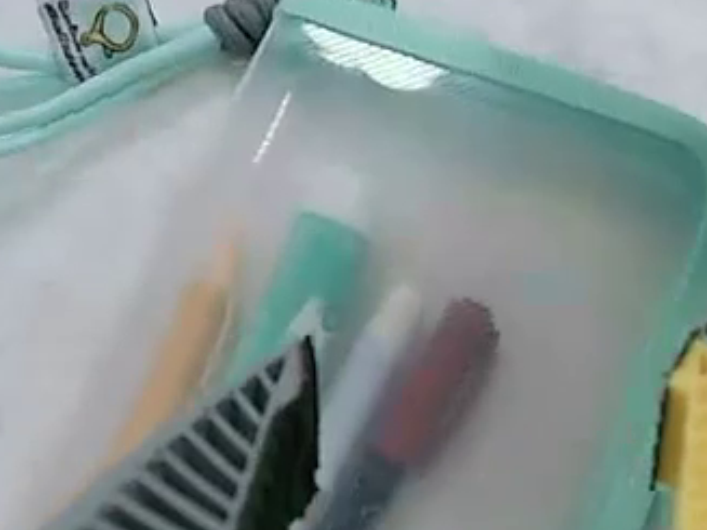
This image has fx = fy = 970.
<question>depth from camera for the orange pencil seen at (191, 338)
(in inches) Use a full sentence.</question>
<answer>Seen from the camera, the orange pencil seen at (191, 338) lies at a depth of 9.8 in.</answer>
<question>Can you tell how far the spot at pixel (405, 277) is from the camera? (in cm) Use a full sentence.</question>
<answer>The range from the camera to the spot at pixel (405, 277) is 24.9 cm.</answer>
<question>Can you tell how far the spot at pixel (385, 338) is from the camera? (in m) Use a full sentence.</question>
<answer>The z-distance from the camera to the spot at pixel (385, 338) is 0.243 m.</answer>
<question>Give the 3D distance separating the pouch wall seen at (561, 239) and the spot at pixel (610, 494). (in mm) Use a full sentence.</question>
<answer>The real-world distance between the pouch wall seen at (561, 239) and the spot at pixel (610, 494) is approximately 64 mm.</answer>
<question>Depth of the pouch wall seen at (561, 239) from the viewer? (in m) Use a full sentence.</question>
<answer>The pouch wall seen at (561, 239) lies at roughly 0.245 m from the camera.</answer>
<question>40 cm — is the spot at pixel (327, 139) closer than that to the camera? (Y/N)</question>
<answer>Y.</answer>
